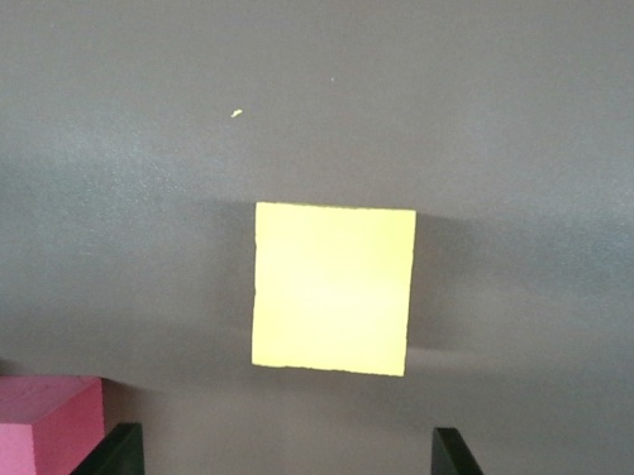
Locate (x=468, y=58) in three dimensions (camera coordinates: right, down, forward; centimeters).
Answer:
(7.1, -8.4, 23.5)

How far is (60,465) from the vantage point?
21.7 cm

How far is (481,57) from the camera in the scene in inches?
9.22

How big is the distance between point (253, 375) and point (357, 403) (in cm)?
5.5

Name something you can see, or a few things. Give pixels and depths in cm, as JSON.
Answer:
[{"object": "yellow block", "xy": [334, 288], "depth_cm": 18.5}]

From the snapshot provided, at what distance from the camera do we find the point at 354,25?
9.37 inches

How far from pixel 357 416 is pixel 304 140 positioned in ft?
0.466

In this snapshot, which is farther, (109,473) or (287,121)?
(287,121)

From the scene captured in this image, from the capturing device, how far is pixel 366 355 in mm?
186

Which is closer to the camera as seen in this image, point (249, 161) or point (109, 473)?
point (109, 473)

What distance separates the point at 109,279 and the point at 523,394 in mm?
219

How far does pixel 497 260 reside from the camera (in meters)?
0.238

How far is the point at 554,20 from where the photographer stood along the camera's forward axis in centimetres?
23.1

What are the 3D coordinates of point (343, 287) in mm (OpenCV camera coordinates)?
(10, 19, 185)

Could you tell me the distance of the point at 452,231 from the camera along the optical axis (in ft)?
0.785

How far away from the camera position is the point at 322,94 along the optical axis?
9.48 inches

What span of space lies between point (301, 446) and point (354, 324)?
10.3 cm
